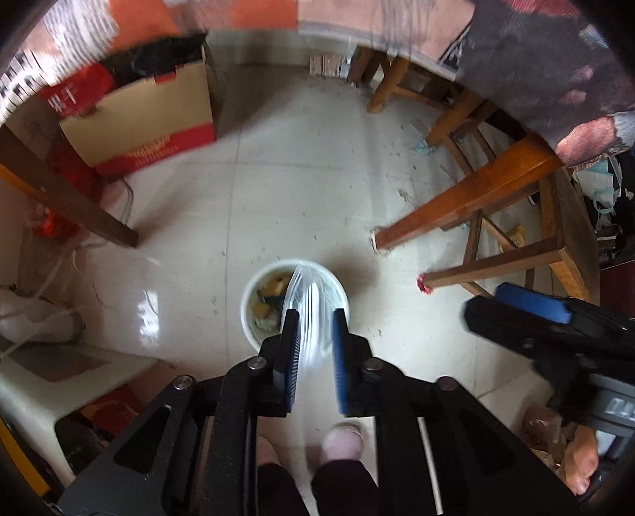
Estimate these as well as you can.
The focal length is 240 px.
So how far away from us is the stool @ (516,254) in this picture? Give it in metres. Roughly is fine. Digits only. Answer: 0.34
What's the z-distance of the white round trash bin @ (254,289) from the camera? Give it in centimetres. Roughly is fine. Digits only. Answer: 39
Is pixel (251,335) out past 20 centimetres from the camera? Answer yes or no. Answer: yes
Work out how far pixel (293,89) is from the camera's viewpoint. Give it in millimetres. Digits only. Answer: 703
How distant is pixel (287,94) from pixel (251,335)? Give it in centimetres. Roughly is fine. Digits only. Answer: 75
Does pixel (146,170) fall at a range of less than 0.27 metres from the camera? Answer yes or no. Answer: no
